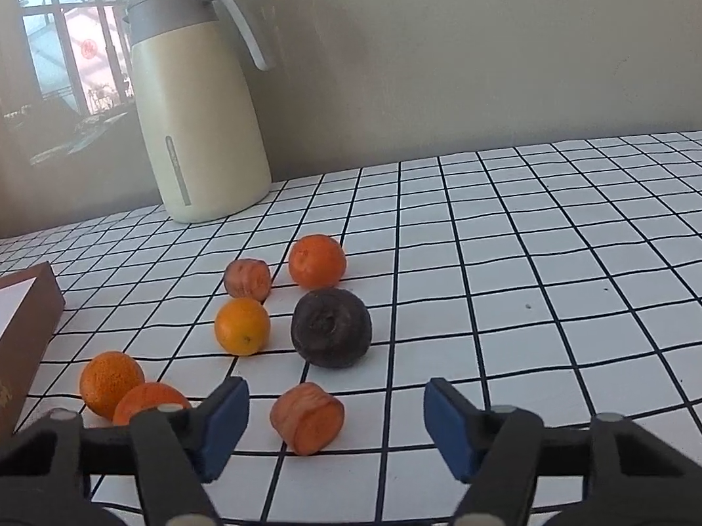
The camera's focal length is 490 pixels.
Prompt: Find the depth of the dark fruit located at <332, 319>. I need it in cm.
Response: ~25.5 cm

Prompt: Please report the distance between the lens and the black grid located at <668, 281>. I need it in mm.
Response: ~257 mm

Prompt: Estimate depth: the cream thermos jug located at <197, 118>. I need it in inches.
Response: ~19.0 in

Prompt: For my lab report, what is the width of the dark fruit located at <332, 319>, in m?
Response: ~0.043 m

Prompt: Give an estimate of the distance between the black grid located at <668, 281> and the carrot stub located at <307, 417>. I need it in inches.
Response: ~9.2 in

